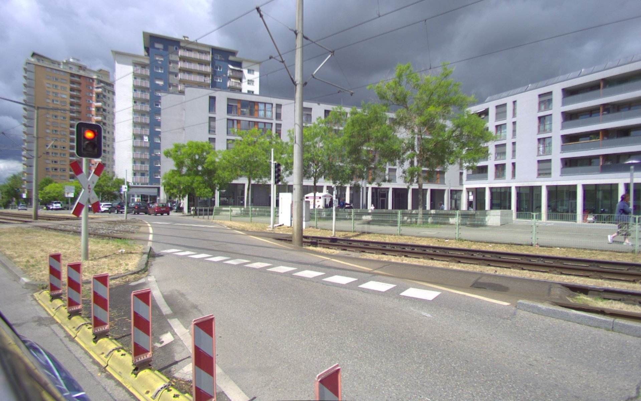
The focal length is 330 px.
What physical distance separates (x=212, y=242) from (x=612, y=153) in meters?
44.0

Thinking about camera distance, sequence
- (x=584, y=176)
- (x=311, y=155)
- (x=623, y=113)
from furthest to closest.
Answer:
(x=584, y=176) → (x=623, y=113) → (x=311, y=155)

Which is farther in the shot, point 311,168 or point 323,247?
point 311,168

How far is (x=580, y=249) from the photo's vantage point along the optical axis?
1033cm

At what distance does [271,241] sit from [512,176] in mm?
44727

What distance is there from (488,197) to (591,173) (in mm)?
12947

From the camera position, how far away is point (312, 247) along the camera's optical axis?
12.0 meters

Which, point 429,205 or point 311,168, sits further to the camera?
point 429,205

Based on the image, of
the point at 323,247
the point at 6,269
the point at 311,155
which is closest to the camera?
the point at 6,269

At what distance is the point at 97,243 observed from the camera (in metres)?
11.7

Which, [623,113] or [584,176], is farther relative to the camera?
[584,176]

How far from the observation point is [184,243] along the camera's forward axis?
12006 millimetres

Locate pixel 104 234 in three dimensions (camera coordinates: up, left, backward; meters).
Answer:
(-1.62, 9.99, -15.80)

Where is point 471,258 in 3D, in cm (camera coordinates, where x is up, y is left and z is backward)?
(-171, -464, -991)

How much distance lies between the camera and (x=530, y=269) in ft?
26.0

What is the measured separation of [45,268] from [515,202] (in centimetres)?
5124

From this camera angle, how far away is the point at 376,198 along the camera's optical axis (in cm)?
6031

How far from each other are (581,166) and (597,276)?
1716 inches

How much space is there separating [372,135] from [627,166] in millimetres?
34408

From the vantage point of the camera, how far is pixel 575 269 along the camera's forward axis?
27.9 ft

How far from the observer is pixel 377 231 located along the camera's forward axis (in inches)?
653

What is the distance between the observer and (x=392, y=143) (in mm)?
16916

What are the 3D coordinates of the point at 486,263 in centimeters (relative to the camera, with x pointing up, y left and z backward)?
(-159, -437, -851)
